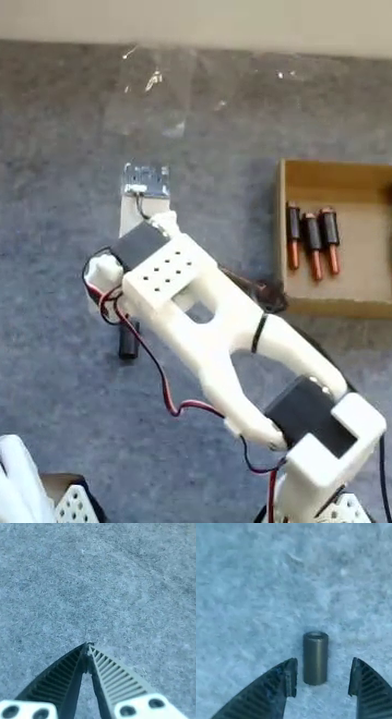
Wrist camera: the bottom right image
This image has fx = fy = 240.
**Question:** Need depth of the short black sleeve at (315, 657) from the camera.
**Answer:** 15.8 cm.

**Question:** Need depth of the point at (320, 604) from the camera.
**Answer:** 16.1 cm.

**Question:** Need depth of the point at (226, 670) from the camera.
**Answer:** 19.3 cm.

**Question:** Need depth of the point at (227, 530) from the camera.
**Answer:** 16.2 cm.

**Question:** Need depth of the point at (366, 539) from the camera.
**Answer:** 14.4 cm.

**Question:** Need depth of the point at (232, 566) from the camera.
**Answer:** 16.8 cm.

